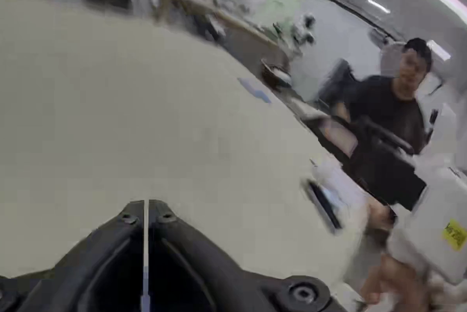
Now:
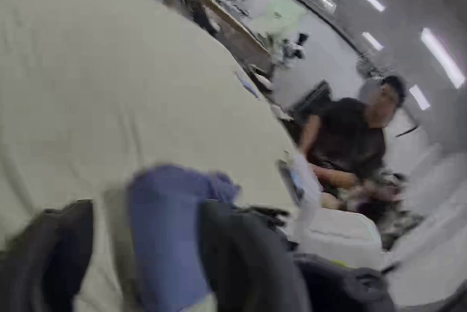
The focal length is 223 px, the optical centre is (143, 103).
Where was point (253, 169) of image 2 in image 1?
[257, 208]
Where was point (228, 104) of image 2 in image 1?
[223, 124]
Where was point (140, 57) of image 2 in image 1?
[90, 98]
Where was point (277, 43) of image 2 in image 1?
[285, 33]
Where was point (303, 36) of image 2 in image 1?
[309, 19]
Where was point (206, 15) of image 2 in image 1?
[208, 20]
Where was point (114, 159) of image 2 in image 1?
[19, 252]
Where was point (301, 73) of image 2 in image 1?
[316, 59]
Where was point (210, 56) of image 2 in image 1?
[203, 67]
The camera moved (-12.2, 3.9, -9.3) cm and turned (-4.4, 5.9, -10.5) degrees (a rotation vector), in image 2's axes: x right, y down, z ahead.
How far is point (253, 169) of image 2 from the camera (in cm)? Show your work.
Match in image 1: (257, 208)
Lens distortion: too large to triangulate
Depth ≈ 46.1 cm
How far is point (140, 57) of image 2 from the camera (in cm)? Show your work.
Match in image 1: (90, 98)
Lens distortion: small
With the camera's turn undone = (90, 98) rotated by (4.4, -5.9, 10.5) degrees = (68, 68)
Shift in x = 68 - 140 = -72 px
Pixels from centre = 68 - 143 = -75 px
Depth = (focal length · move right - pixels from centre · move ahead) / shift = (223 · (-12.2) - (-75) · (-9.3)) / (-72) = (-2720.6 - 697.5) / (-72) = -3418.1 / (-72) = 47.5 cm
